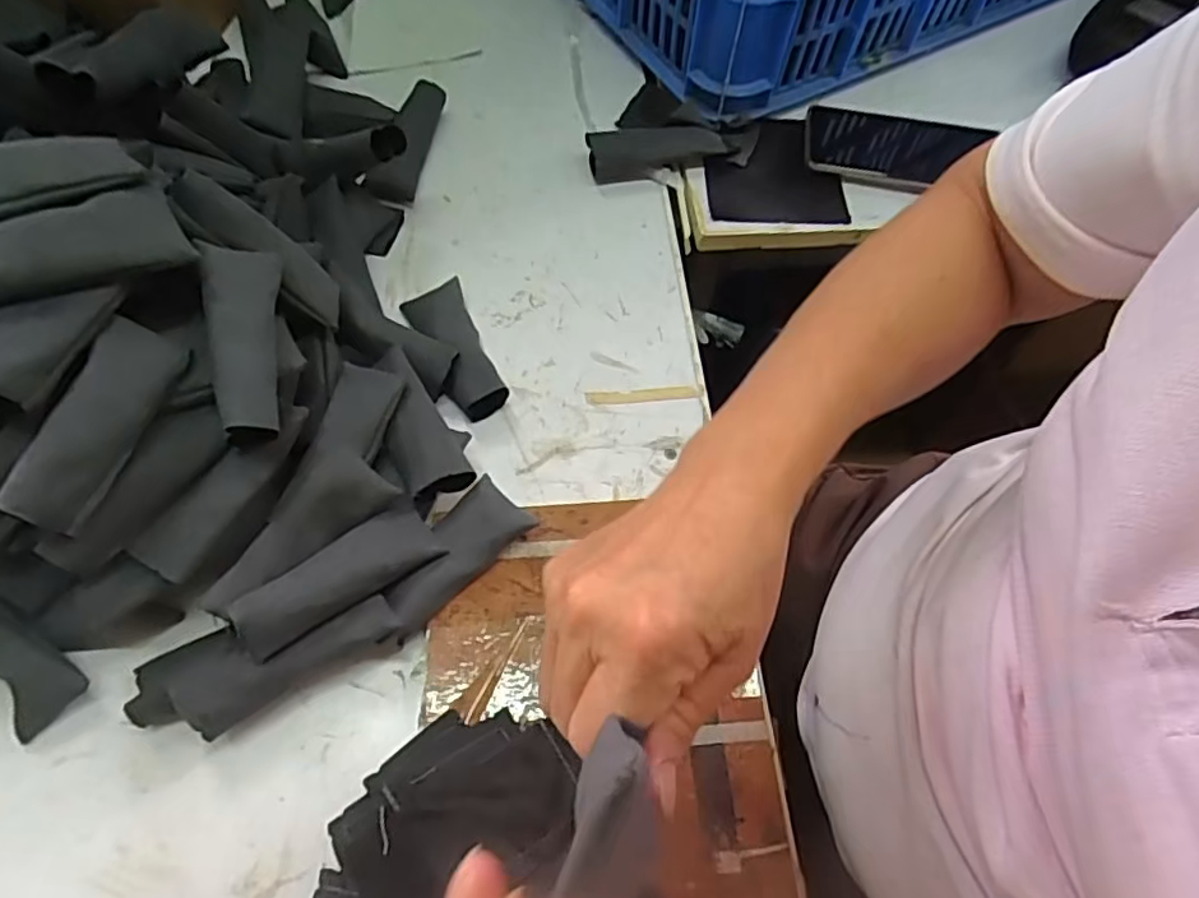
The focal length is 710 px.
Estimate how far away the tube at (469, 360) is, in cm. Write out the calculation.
Opposite edges: (428, 291), (490, 415)
Real size ≈ 9.2 cm
Size in pixels = √((490 − 428)² + (415 − 291)²) = 139 px
Distance from the camera = focal length × real size / size in pixels = 710 × 9.2 / 139 = 47.0 cm
